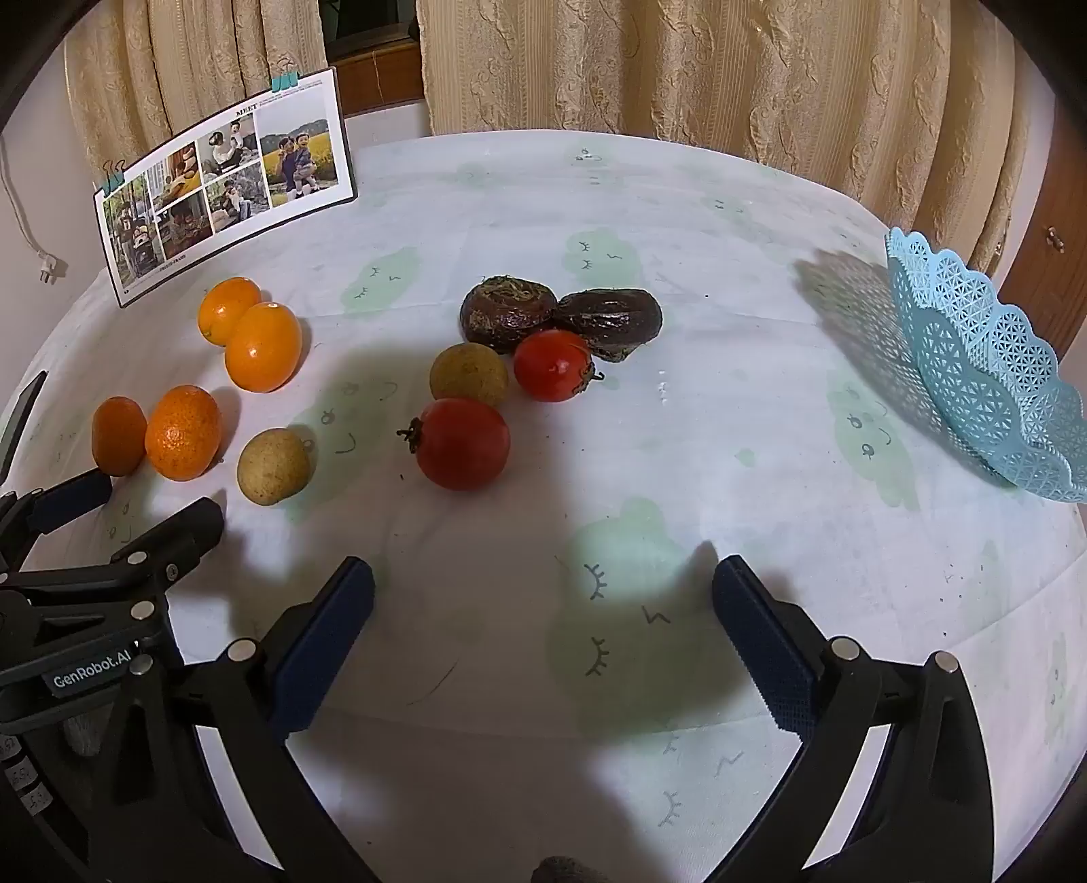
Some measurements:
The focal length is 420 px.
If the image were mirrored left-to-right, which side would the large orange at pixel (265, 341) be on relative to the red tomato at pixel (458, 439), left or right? right
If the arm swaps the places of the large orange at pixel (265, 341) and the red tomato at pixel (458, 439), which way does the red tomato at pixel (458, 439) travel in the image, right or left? left
